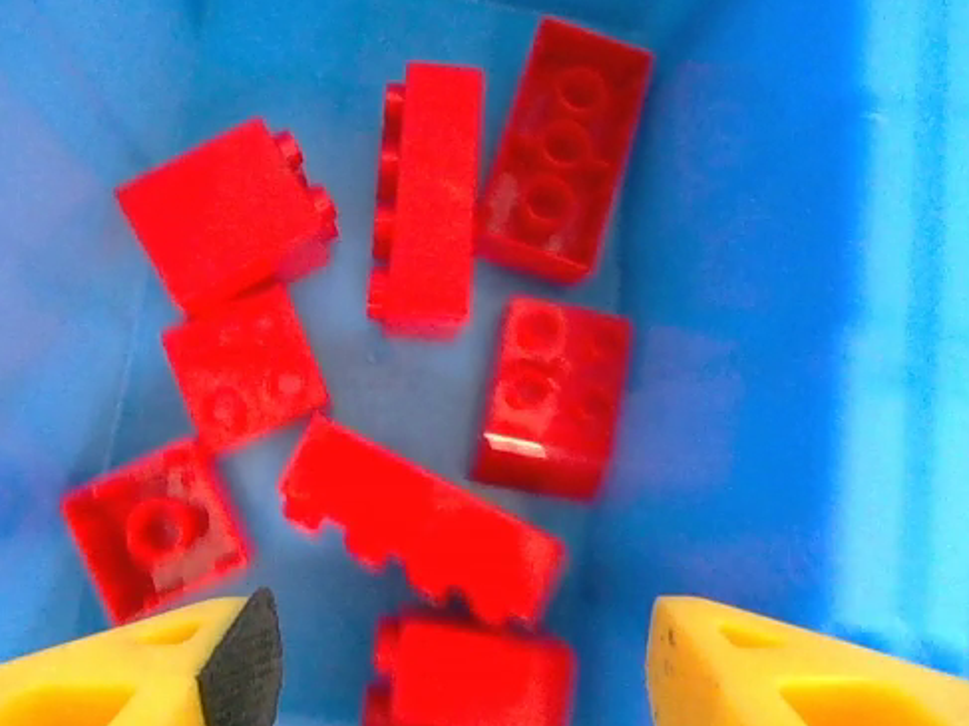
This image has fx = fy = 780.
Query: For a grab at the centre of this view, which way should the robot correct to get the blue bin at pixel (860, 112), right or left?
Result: Right.
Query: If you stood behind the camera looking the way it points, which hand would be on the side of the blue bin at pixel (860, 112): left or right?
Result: Right.
